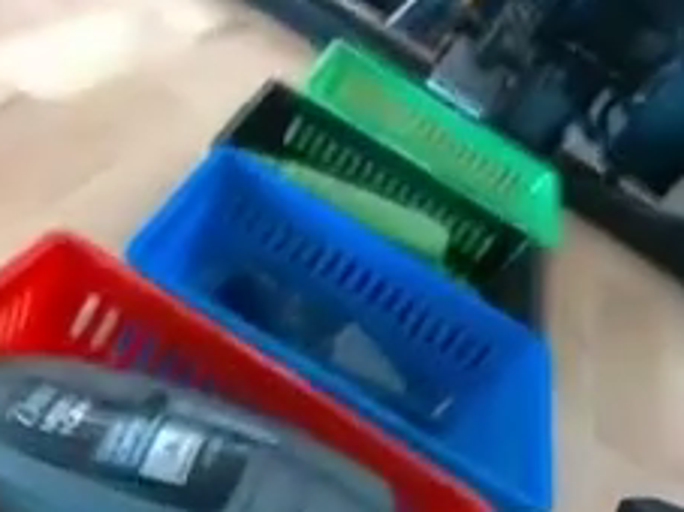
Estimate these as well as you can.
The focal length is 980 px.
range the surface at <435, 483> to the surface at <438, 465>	1.4 cm
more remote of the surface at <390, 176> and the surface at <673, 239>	The surface at <673, 239>
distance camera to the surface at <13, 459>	21.8 cm
